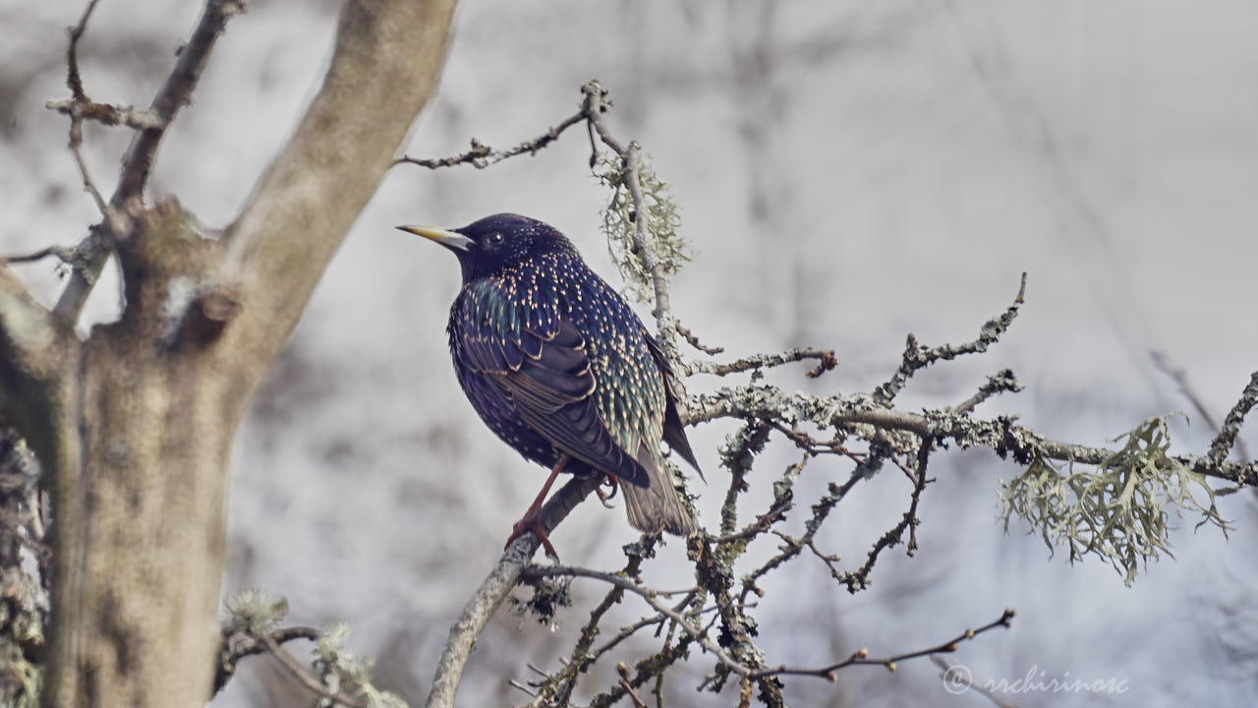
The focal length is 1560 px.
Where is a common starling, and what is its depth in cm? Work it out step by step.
Position in the image: (561, 366)
Edge pixels: (468, 227), (679, 534)
Size in the image = sqrt((679 - 468)^2 + (534 - 227)^2) = 373 px
Physical size: about 16.0 cm
Distance from the camera = focal length * physical size / size in the image = 1560 * 16.0 / 373 = 66.9 cm
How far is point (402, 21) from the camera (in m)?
0.405
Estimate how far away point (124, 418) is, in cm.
37.5
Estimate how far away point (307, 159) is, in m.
0.395
